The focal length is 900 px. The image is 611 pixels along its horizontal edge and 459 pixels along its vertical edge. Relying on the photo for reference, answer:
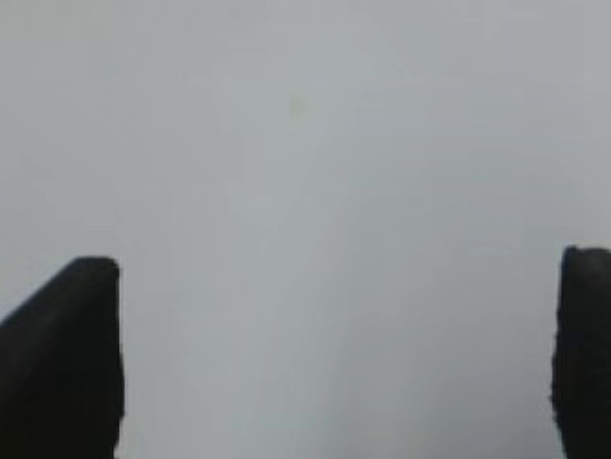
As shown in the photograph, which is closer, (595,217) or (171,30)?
(595,217)

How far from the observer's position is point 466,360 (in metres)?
0.36

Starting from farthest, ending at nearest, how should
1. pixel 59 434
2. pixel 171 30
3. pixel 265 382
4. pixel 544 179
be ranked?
pixel 171 30 > pixel 544 179 > pixel 265 382 > pixel 59 434

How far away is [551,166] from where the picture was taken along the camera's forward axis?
403mm

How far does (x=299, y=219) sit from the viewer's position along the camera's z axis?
1.293ft

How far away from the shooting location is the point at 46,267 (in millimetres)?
388

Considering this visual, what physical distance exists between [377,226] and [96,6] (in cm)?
18.9

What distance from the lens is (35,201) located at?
15.86 inches

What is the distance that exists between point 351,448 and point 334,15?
21.5 cm

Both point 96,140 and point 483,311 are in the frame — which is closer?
point 483,311

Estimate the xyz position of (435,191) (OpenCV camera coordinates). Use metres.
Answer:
(0.058, -0.017, 0.398)

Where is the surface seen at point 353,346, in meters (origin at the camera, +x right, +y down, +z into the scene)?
(0.019, 0.046, 0.367)

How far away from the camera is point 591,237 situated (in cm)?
38.4

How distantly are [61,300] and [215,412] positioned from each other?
10.19 inches

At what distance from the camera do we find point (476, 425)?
0.35 metres

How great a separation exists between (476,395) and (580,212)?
0.318 ft

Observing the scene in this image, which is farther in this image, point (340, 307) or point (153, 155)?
point (153, 155)

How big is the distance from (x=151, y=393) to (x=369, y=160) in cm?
13.7

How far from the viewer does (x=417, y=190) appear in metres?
0.40

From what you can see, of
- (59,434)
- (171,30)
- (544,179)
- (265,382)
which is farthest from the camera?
(171,30)

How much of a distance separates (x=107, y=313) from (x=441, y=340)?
0.878 feet

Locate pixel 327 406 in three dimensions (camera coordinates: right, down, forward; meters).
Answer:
(0.009, 0.067, 0.356)

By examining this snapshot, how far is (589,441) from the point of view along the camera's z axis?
0.359 ft
